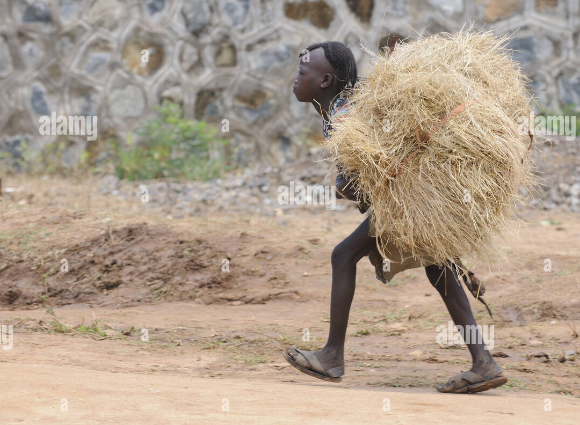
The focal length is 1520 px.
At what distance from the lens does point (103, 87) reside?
18238 mm

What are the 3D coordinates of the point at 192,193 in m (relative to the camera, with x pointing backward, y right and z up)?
(-16.00, -1.02, 0.19)

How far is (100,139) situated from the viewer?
60.0ft

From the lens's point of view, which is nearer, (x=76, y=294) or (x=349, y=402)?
(x=349, y=402)

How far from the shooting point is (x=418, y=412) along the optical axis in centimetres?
537

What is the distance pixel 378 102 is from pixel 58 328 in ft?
9.97

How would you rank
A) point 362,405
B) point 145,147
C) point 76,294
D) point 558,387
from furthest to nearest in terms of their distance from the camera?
point 145,147 > point 76,294 > point 558,387 > point 362,405

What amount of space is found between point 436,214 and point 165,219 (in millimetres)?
7161

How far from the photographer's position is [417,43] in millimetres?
6737

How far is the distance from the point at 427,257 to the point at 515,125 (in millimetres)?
673

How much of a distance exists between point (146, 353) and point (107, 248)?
359 centimetres

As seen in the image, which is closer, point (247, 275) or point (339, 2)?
point (247, 275)

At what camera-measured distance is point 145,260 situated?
1124 cm

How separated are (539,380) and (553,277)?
3.35m

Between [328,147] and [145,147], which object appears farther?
[145,147]

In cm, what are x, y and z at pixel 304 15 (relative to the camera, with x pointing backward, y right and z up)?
(-1808, 18, 234)

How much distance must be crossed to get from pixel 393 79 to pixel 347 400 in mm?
1479

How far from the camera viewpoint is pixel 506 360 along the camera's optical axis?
8.01 meters

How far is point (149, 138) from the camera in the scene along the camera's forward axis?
17.1m

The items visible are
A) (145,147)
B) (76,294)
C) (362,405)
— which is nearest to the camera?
(362,405)

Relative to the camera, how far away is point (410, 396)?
613 centimetres

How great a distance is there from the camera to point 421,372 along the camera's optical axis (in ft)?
25.0

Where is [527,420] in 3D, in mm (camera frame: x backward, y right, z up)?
(-5148, 805, -705)
